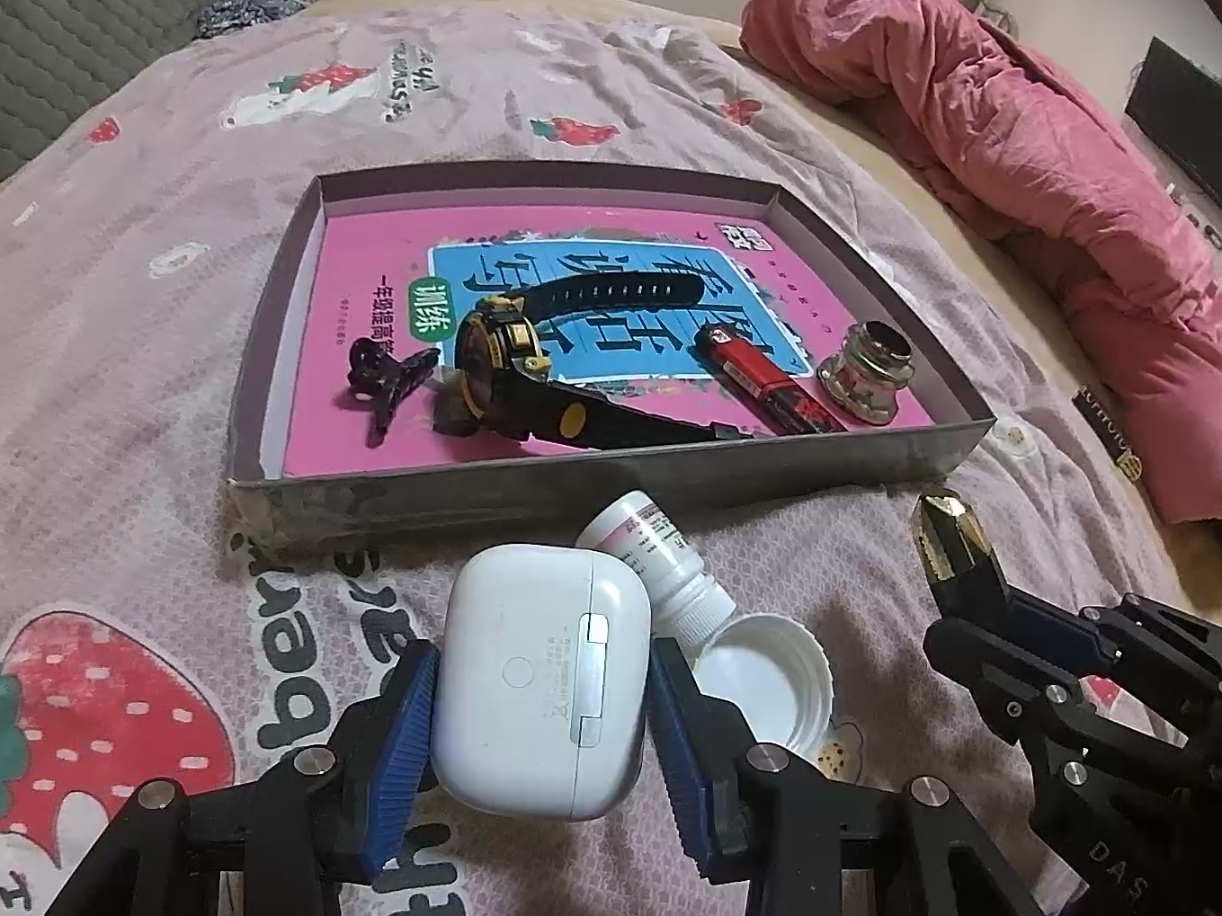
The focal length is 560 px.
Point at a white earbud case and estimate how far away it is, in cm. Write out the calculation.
Pixel: (543, 679)
Opposite edges: (438, 672), (645, 692)
Apparent span = sqrt((645 - 438)**2 + (692 - 672)**2) = 208 px
True span ~ 4.1 cm
Depth = focal length * true span / apparent span = 560 * 4.1 / 208 = 11.0 cm
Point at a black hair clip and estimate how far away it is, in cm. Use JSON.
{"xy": [386, 385], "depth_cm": 17.9}
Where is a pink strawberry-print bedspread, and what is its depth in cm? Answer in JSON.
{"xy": [107, 434], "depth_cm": 17.0}
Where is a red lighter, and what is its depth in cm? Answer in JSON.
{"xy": [763, 389], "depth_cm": 20.6}
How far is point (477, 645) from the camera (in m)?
0.105
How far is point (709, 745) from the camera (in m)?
0.081
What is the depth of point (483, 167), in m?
0.273
